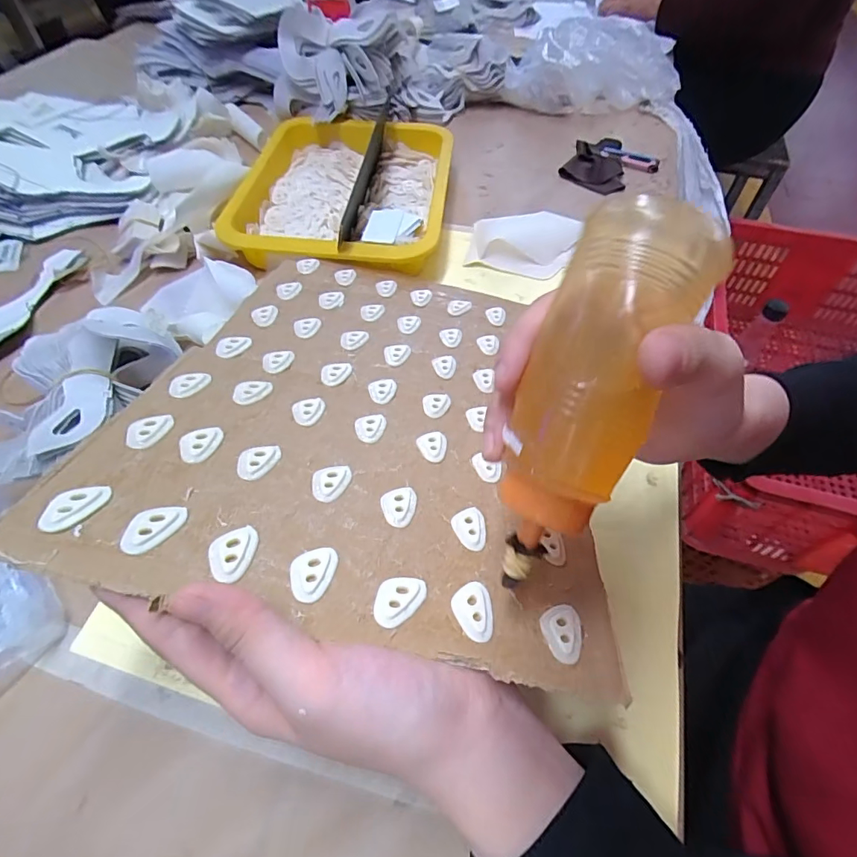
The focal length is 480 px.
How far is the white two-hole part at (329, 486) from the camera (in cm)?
23.2
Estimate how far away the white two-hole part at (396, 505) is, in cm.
23.0
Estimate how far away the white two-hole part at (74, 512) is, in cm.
18.7
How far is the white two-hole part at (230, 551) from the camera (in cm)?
18.9
